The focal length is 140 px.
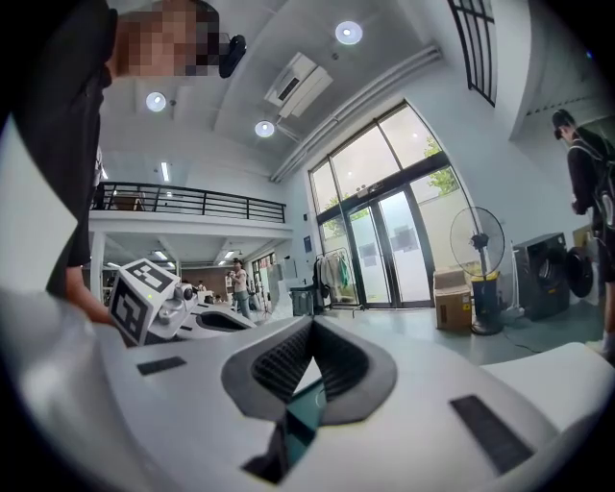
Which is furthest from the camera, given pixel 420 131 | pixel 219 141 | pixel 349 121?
pixel 219 141

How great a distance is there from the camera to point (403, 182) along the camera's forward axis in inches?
101.86

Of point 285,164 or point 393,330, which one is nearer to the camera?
point 393,330

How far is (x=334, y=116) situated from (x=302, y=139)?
1442 millimetres

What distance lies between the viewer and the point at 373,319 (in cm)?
251.1

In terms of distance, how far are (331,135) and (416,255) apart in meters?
3.840

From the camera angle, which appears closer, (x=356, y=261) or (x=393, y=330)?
(x=393, y=330)

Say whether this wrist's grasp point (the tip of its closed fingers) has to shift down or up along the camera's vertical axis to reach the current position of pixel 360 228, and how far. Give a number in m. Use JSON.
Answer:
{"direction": "up", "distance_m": 0.431}

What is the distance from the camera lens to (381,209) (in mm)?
3004

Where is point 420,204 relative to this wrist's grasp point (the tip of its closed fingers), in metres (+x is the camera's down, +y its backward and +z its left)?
(-0.832, -2.303, -2.113)

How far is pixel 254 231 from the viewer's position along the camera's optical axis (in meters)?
4.093

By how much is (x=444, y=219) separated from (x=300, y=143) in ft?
13.889

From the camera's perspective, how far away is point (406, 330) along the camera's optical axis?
177.9 centimetres

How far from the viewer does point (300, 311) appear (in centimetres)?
371.6

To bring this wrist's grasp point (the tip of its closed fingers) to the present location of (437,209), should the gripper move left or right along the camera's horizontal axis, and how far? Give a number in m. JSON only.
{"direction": "right", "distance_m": 2.335}

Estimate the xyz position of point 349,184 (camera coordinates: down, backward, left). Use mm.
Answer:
(-1567, -3638, -973)

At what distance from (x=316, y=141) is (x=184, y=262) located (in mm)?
8097

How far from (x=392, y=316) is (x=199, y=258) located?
8012 millimetres

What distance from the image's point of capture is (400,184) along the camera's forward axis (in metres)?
2.633

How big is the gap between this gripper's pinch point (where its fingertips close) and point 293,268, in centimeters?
475.2

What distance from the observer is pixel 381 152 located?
9.648 ft

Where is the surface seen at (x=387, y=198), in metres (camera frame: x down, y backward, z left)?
(-0.994, -2.887, -1.636)

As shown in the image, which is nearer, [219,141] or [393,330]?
[393,330]

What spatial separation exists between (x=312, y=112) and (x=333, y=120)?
1015 mm

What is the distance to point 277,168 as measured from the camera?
532.1cm

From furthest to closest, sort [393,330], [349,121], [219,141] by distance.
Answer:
[219,141] > [349,121] > [393,330]

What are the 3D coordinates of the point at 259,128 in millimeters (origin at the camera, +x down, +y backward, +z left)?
(-3169, -3228, 1441)
